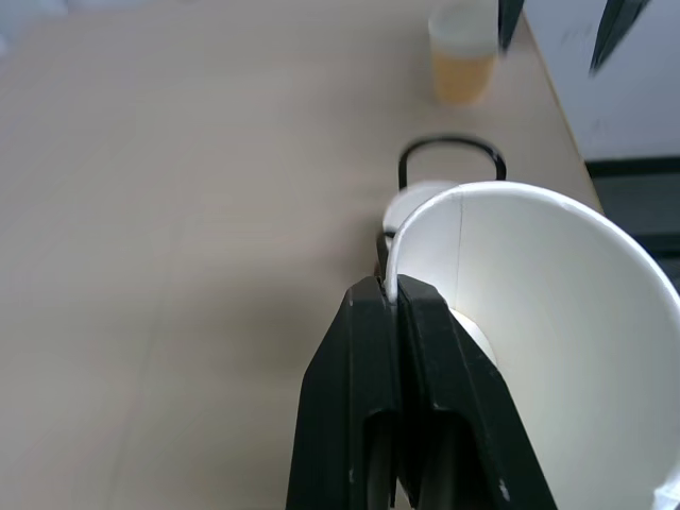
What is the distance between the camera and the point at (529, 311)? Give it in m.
0.127
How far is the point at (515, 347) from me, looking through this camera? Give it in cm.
13.8
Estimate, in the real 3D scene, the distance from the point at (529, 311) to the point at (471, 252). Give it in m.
0.029
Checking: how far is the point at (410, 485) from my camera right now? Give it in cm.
6.8
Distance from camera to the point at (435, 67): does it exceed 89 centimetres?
nope
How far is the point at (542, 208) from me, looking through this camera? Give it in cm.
9.9
